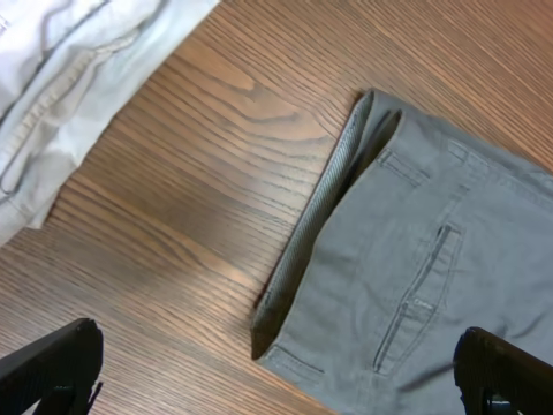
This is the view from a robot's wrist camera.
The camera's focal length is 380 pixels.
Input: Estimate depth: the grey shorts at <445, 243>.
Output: The camera is 32.0 cm from the grey shorts at <445, 243>.
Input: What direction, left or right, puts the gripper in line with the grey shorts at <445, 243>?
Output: I'd say right.
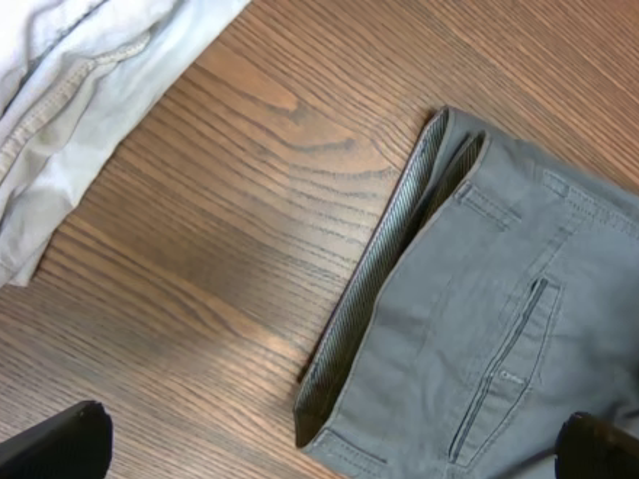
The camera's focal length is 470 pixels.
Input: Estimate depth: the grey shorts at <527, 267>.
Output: The camera is 30.6 cm from the grey shorts at <527, 267>.
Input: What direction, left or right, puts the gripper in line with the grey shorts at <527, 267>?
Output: I'd say right.
